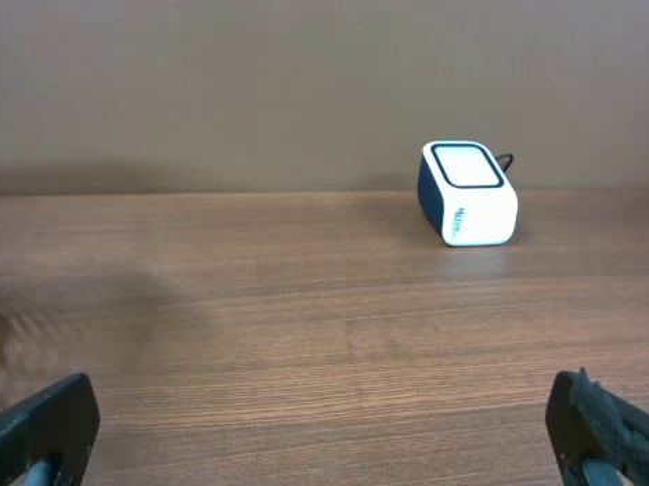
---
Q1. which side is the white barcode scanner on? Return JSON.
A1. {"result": "right"}

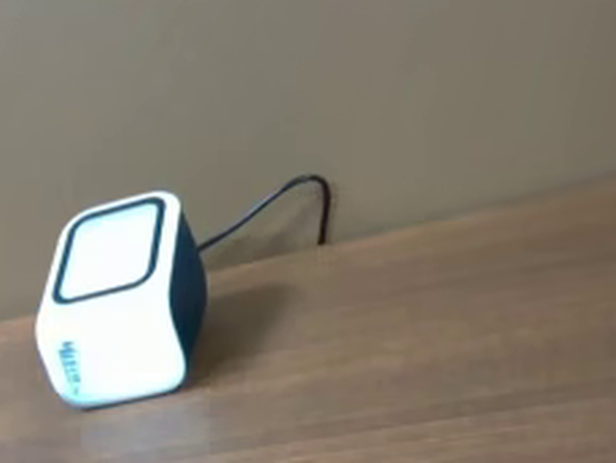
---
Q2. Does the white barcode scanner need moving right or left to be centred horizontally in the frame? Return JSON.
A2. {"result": "right"}

